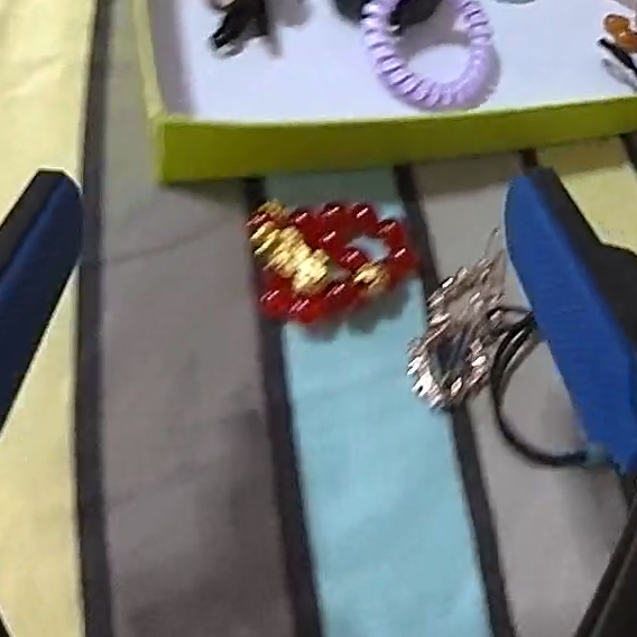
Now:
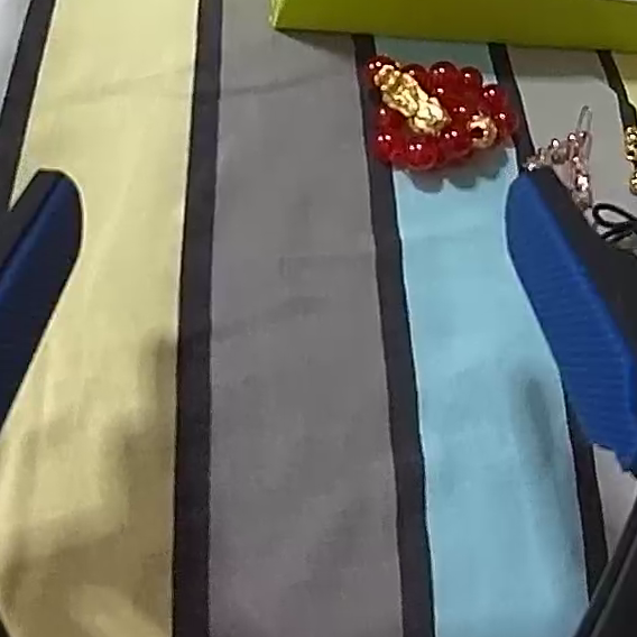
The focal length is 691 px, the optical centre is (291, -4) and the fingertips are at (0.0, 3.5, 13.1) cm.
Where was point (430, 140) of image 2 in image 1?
[314, 298]
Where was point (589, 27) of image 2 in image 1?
[504, 134]
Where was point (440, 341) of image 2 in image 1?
[336, 491]
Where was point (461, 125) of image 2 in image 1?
[348, 277]
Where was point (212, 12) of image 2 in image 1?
[95, 172]
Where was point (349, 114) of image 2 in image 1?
[235, 270]
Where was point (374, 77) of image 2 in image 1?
[253, 236]
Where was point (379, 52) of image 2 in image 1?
[268, 197]
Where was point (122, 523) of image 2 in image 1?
out of view
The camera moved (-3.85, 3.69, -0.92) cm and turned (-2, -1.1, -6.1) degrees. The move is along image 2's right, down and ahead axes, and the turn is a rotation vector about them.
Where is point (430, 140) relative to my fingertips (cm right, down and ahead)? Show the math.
Same point in image 1: (314, 298)
Lens distortion: large, but it has little effect on this depth
With the camera's turn undone = (314, 298) rotated by (2, 1.1, 6.1) degrees = (296, 271)
Disparity in x = 296 - 430 = -134 px
Pixels from centre = 296 - 291 = 5 px
Depth = (focal length · move right - pixels from centre · move ahead) / disparity = (691 · (-3.85) - 5 · (-0.92)) / (-134) = (-2660.35 - (-4.6)) / (-134) = -2655.75 / (-134) = 19.8 cm
Right of the camera ≈ 4.1 cm
Down from the camera ≈ 4.3 cm
Offset = (right, down, depth) - fingertips = (4.1, 4.3, 19.8) - (0.0, 3.5, 13.1) = (4.1, 0.8, 6.7) cm
Between the fingers? no
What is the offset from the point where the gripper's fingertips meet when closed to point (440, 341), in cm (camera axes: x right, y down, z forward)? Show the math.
Same point in image 1: (336, 491)
Lens distortion: too large to triangulate
Estimated depth ≈ 16.2 cm
Right of the camera ≈ 3.9 cm
Down from the camera ≈ 9.1 cm
Offset = (right, down, depth) - fingertips = (3.9, 9.1, 16.2) - (0.0, 3.5, 13.1) = (3.9, 5.6, 3.1) cm
Between the fingers? no
